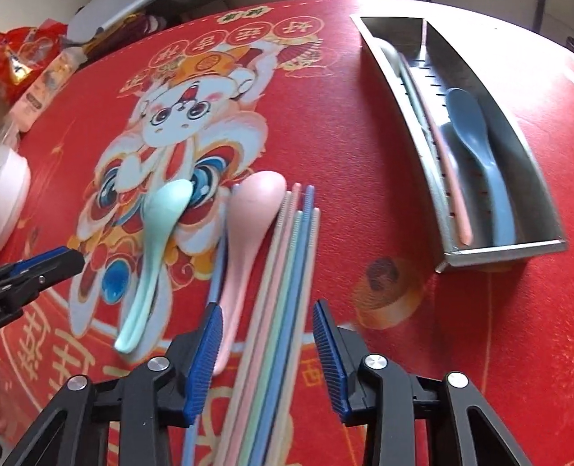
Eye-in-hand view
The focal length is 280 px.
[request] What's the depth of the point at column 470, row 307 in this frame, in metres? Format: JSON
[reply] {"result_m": 0.142}
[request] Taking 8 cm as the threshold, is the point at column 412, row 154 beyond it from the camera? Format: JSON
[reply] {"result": true}
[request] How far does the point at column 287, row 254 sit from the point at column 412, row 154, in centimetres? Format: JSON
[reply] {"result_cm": 11.5}
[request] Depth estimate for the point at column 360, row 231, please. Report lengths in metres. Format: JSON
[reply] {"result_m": 0.178}
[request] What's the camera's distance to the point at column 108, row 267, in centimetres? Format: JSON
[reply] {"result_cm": 20.8}
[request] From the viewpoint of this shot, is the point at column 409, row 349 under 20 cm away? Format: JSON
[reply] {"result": true}
